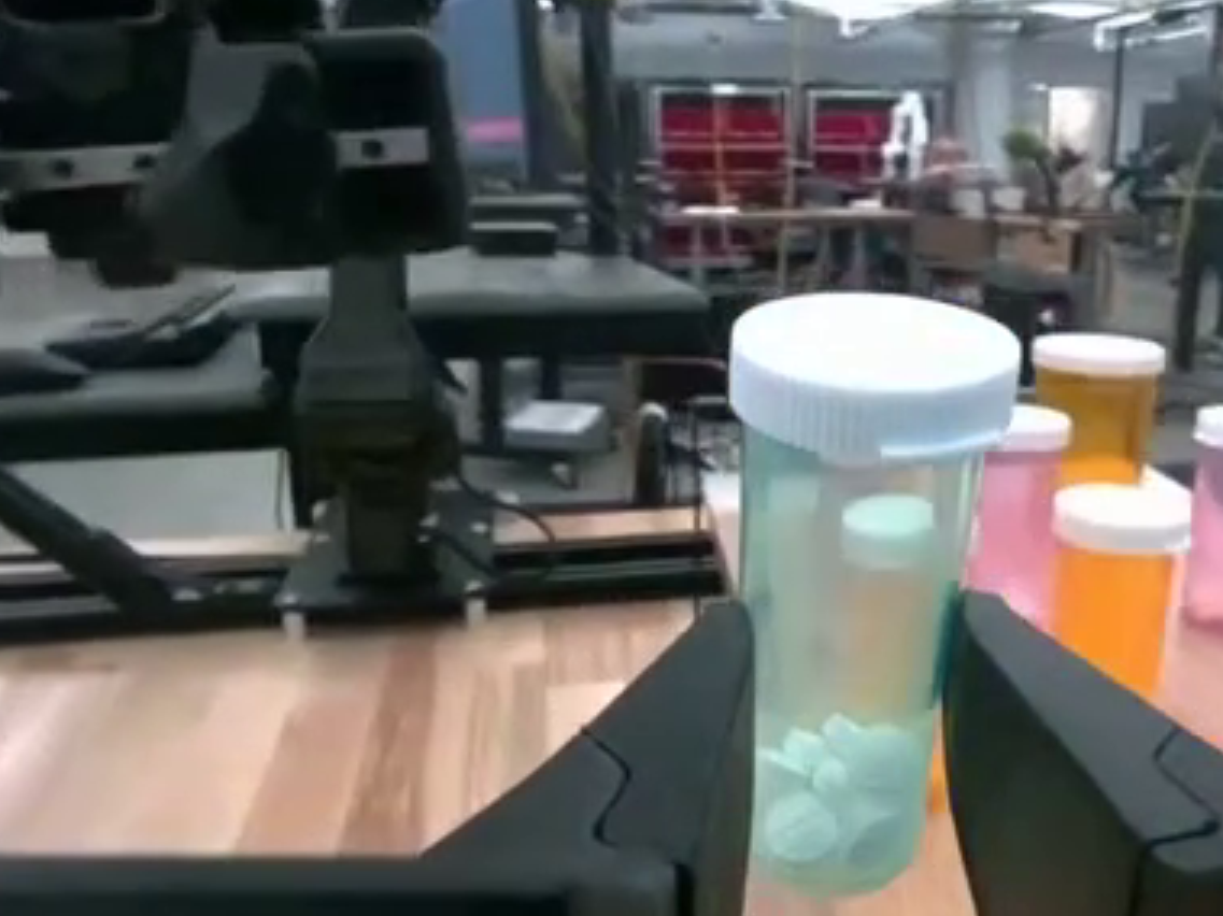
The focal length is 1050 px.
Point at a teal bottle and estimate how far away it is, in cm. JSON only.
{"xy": [859, 611], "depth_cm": 10.1}
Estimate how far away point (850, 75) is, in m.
5.302
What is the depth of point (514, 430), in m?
3.578
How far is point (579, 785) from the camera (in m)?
0.067
